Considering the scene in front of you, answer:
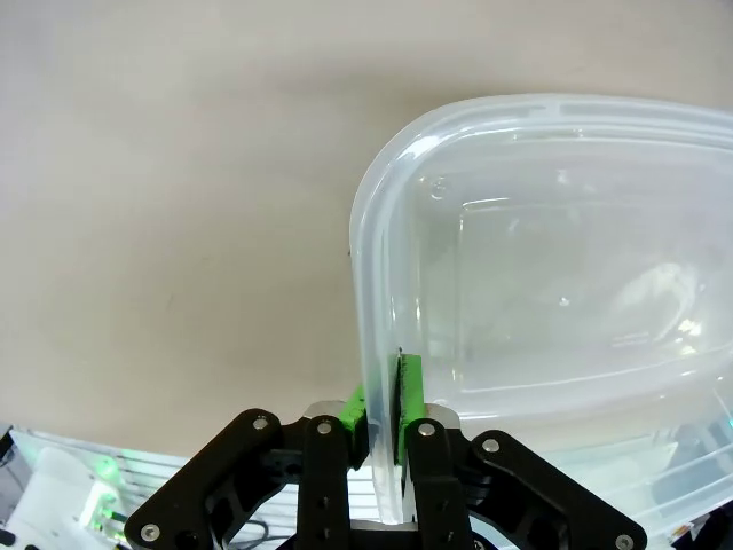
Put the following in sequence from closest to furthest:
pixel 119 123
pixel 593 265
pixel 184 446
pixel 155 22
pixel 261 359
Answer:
pixel 155 22
pixel 119 123
pixel 593 265
pixel 261 359
pixel 184 446

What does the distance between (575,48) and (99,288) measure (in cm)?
29.1

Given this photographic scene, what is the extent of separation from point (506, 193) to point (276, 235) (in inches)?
4.48

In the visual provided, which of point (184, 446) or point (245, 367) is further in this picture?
point (184, 446)

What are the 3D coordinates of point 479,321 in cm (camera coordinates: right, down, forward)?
(6.0, 2.2, 21.6)

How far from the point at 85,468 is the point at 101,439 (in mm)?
339

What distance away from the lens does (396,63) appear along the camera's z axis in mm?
168

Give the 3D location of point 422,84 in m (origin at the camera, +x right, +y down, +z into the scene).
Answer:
(0.025, -0.088, 0.172)

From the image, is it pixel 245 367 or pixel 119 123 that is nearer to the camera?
pixel 119 123

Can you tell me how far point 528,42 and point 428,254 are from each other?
114mm

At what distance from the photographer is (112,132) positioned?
177 millimetres

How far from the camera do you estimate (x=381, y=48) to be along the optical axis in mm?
165

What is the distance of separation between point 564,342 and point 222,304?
0.642 feet

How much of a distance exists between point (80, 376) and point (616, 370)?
0.37 m

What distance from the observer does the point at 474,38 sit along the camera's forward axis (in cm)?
16.2

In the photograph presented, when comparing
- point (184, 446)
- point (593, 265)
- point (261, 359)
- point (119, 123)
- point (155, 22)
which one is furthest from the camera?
point (184, 446)

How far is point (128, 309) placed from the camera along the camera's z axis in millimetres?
219

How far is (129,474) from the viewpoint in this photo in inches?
19.55

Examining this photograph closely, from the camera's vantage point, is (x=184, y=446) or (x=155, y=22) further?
(x=184, y=446)

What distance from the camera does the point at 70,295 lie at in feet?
0.71

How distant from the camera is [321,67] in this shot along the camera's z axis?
168 millimetres

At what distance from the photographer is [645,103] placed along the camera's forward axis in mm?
167

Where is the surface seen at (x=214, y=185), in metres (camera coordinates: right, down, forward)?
(-0.074, -0.047, 0.190)
